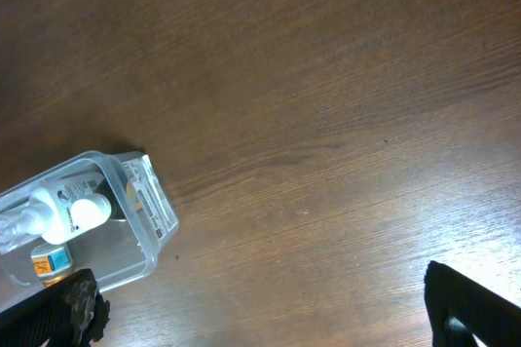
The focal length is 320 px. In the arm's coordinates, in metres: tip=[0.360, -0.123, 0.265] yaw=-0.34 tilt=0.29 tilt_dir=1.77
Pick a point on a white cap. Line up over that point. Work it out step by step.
White cap: at (92, 209)
Going straight down, the gripper lands at: (286, 159)
Offset right in the image ≈ -0.169 m
Offset up in the image ≈ -0.034 m
Image right, in the arm's axes = (cos(yaw), sin(yaw)) = (cos(-0.34), sin(-0.34)) = (0.943, -0.333)
Image up, in the arm's axes = (-sin(yaw), cos(yaw)) = (0.333, 0.943)
Move = offset right · image right + offset up · image up = -0.169 · (0.943, -0.333) + (-0.034) · (0.333, 0.943) = (-0.171, 0.024) m
Target = tip + move = (0.360, -0.123) + (-0.171, 0.024) = (0.189, -0.099) m
Distance to move = √((-0.171)² + 0.024²) = 0.173 m
Lined up before the move (within 0.02 m)? 0.173 ≥ 0.02, so no
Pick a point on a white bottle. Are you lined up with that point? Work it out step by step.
White bottle: at (44, 219)
Going straight down, the gripper lands at: (286, 159)
Offset right in the image ≈ -0.224 m
Offset up in the image ≈ -0.050 m
Image right, in the arm's axes = (cos(yaw), sin(yaw)) = (cos(-0.34), sin(-0.34)) = (0.943, -0.333)
Image up, in the arm's axes = (-sin(yaw), cos(yaw)) = (0.333, 0.943)
Move = offset right · image right + offset up · image up = -0.224 · (0.943, -0.333) + (-0.050) · (0.333, 0.943) = (-0.228, 0.027) m
Target = tip + move = (0.360, -0.123) + (-0.228, 0.027) = (0.132, -0.096) m
Distance to move = √((-0.228)² + 0.027²) = 0.230 m
Lined up (within 0.02 m)? 0.230 ≥ 0.02, so no
